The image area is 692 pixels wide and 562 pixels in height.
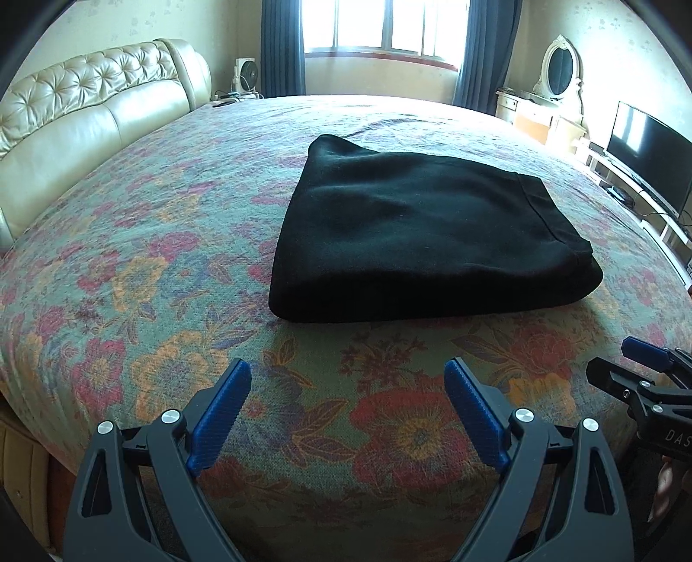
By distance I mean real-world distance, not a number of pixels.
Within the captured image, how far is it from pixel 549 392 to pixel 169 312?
10.91 inches

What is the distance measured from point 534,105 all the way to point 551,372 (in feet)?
8.951

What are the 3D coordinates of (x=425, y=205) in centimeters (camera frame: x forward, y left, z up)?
(19.8, -6.3, 6.7)

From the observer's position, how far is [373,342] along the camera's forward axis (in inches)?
6.26

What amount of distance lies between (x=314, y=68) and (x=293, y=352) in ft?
10.392

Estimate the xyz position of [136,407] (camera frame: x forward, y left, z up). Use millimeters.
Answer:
(115, 132, -74)

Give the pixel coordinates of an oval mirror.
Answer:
(558, 69)

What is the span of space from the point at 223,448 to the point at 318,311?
96 mm

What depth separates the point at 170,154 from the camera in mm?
458

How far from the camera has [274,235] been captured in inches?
9.02

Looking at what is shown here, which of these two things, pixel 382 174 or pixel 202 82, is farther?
pixel 202 82

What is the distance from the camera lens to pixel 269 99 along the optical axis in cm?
106.8

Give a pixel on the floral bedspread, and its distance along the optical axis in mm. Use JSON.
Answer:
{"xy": [143, 259], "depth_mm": 208}

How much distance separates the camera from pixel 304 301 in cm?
15.1

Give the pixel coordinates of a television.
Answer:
(649,146)

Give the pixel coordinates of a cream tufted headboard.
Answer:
[87,116]

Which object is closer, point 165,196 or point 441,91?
point 165,196

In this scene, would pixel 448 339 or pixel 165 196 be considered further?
pixel 165 196

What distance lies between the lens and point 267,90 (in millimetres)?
2146

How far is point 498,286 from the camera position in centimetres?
15.1

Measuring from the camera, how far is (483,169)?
247 mm
